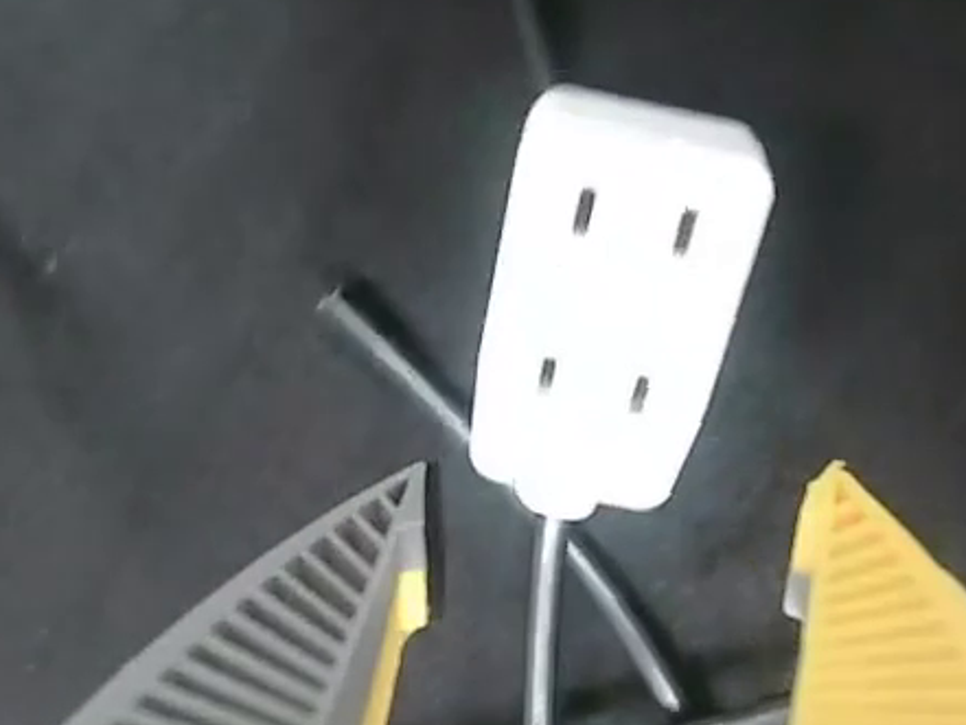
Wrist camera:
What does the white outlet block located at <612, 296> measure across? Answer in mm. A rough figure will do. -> 29 millimeters
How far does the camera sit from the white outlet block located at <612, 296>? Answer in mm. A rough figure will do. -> 120 millimeters
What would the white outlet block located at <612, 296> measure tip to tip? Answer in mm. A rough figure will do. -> 56 millimeters
